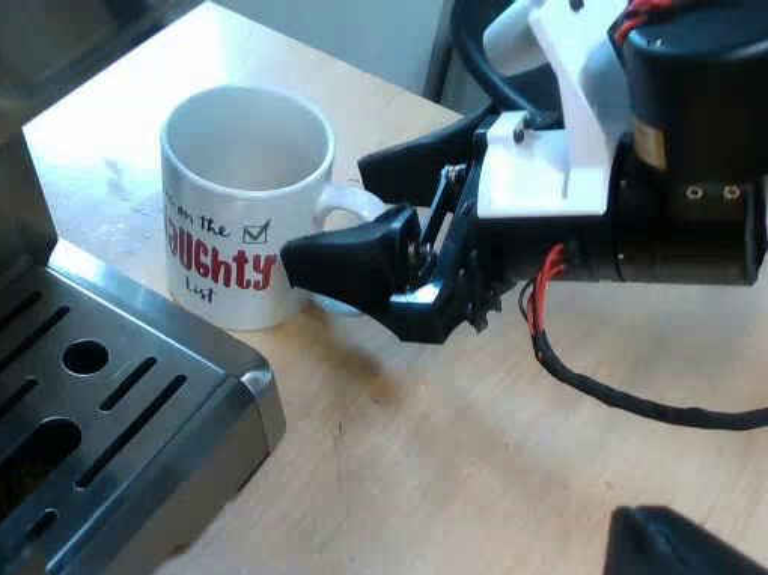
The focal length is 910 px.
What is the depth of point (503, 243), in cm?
36.5
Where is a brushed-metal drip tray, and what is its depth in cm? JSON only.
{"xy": [53, 422], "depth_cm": 36.1}
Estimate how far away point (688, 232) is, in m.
0.32
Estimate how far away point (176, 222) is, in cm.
43.0
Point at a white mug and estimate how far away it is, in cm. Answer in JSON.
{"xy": [247, 149], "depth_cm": 46.4}
